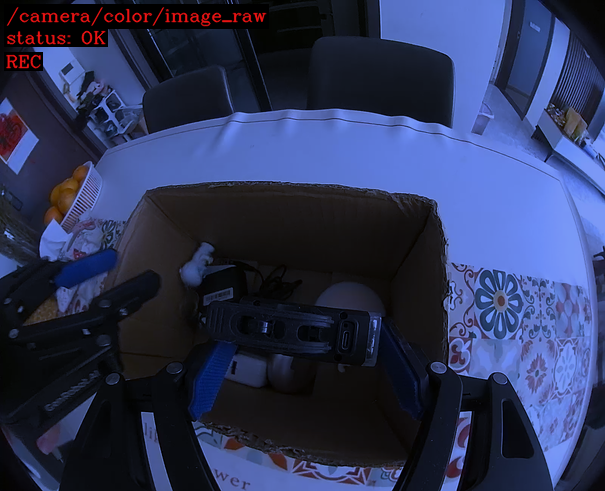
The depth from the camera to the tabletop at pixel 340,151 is 13.7 inches.
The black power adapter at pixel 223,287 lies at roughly 9.0 inches from the camera.
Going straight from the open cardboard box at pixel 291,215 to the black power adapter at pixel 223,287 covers 4.5 inches.
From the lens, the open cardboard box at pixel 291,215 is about 6.5 inches away.
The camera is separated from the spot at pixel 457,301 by 9.3 inches.
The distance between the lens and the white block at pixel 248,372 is 7.8 inches.
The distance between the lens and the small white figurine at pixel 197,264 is 9.0 inches.
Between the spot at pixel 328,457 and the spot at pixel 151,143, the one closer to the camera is the spot at pixel 328,457.
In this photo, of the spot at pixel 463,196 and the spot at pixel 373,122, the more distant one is the spot at pixel 373,122.
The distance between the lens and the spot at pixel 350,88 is 18.2 inches.
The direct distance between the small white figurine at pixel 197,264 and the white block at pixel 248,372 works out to 4.8 inches.
